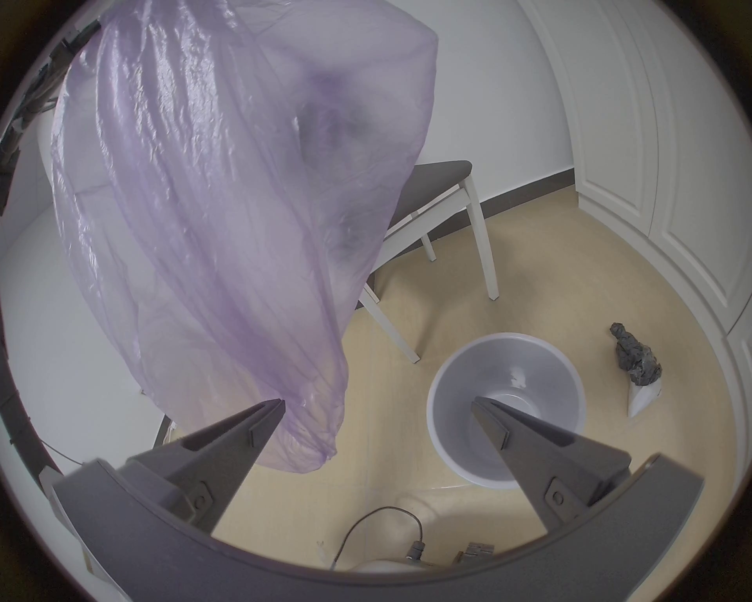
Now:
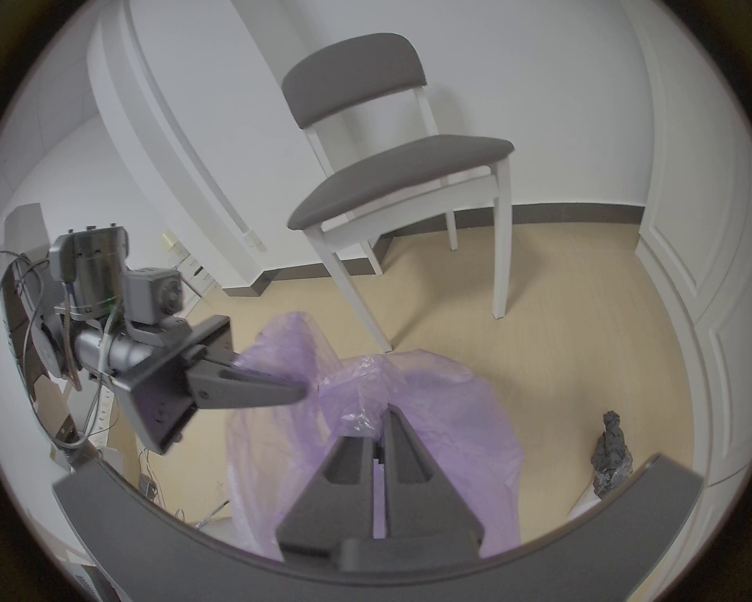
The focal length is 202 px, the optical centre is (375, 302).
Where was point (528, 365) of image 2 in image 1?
[535, 323]
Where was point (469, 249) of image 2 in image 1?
[445, 255]
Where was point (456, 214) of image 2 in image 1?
[424, 231]
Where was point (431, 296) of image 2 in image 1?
[432, 303]
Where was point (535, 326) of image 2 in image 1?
[526, 293]
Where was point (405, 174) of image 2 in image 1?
[409, 204]
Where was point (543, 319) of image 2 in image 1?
[530, 285]
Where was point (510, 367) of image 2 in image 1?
[523, 330]
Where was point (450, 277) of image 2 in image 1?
[441, 283]
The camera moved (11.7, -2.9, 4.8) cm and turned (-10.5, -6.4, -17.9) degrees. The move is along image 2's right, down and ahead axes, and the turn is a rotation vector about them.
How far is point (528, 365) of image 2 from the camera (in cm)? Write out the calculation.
In image 1: (535, 323)
Lens distortion: too large to triangulate
Depth by eye ~ 39.8 cm
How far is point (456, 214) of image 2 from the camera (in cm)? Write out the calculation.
In image 1: (424, 231)
Lens distortion: too large to triangulate
Depth by eye ~ 80.7 cm
